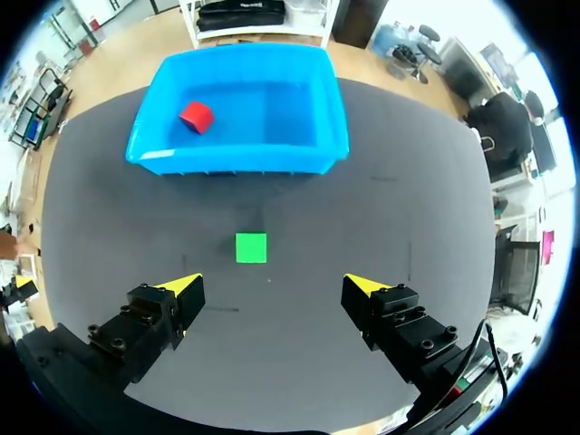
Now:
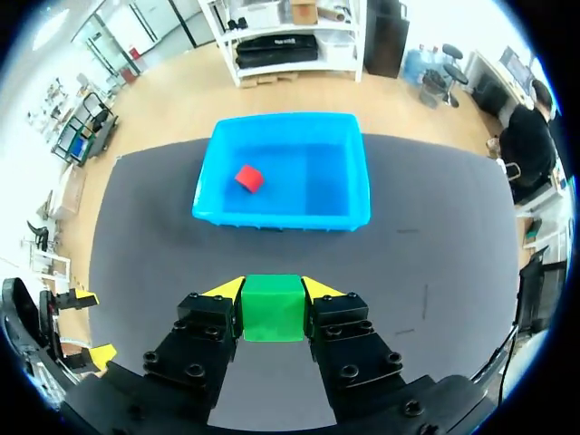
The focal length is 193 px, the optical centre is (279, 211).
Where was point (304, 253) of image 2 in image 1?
[263, 200]
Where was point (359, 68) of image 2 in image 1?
[326, 35]
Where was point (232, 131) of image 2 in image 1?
[180, 67]
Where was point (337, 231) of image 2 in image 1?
[304, 174]
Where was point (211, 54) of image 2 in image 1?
[173, 20]
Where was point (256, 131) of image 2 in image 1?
[210, 66]
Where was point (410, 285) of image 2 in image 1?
[391, 239]
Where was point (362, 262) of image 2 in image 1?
[335, 211]
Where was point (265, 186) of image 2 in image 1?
[216, 124]
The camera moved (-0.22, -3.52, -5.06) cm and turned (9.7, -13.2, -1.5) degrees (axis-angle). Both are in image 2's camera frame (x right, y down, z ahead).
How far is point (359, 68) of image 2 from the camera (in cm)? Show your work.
Same point in image 1: (326, 35)
Lens distortion: too large to triangulate
Estimated depth ≈ 117.5 cm
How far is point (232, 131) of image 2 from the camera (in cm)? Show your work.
Same point in image 1: (180, 67)
Lens distortion: too large to triangulate
Estimated depth ≈ 29.8 cm
